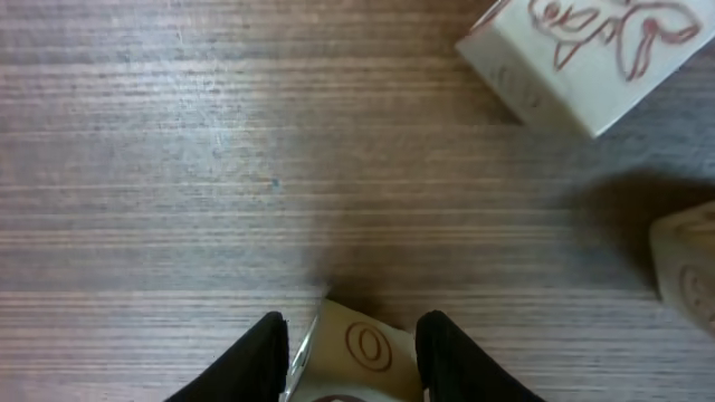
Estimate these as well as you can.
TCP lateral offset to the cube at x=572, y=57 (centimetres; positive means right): +4.0
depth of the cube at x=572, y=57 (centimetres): 6.5
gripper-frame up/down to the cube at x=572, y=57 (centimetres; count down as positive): -6.7
